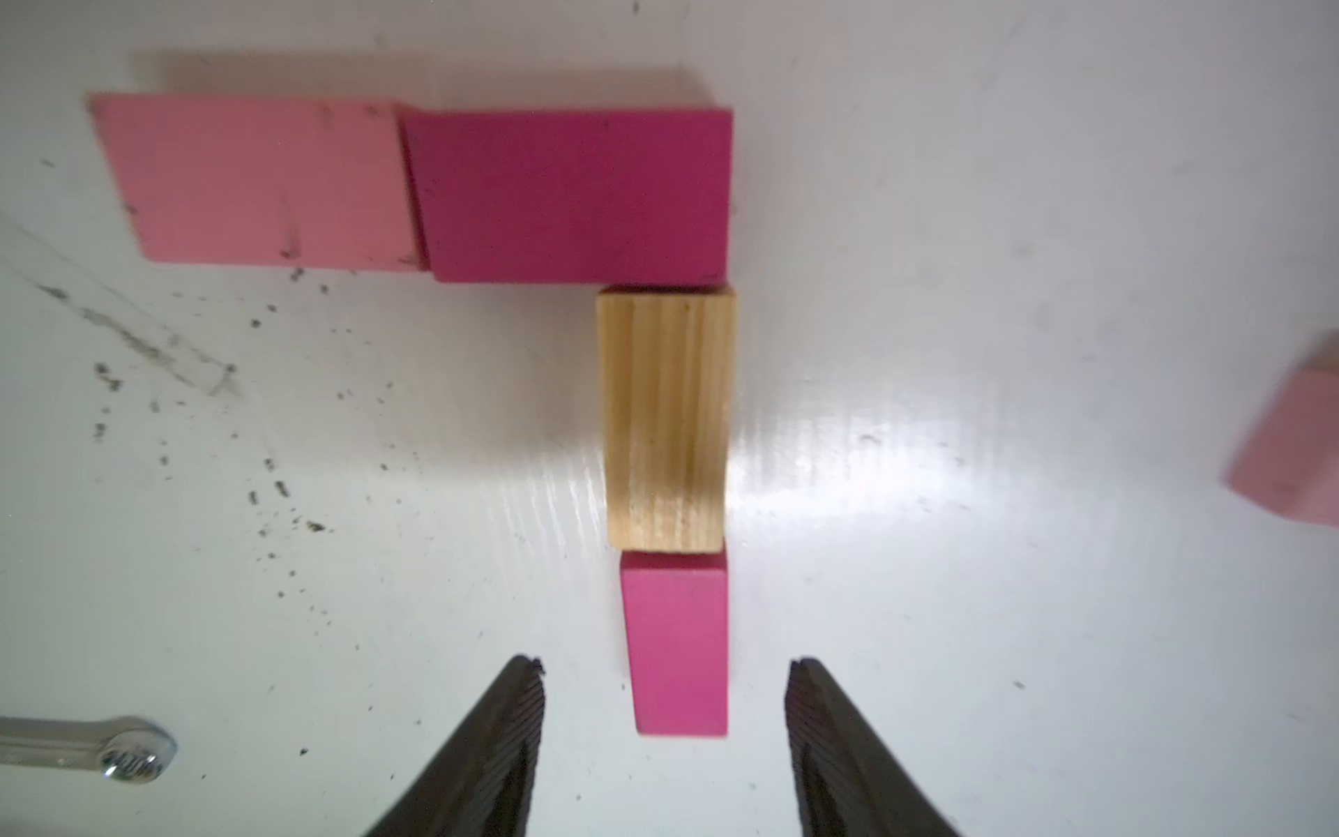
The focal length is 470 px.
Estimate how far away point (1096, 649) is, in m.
0.138
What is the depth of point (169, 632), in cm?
16.1
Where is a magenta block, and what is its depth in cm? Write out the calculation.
Location: (676, 612)
Edge pixels: (628, 645), (727, 643)
Apparent span = sqrt((727 - 628)^2 + (645 - 643)^2) = 99 px
True span: about 2.8 cm
Distance from the camera = focal length * true span / apparent span = 470 * 2.8 / 99 = 13.3 cm
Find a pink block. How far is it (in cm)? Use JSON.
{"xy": [253, 181], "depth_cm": 8.9}
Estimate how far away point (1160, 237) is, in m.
0.097
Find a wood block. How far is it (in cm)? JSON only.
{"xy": [667, 335], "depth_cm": 9.7}
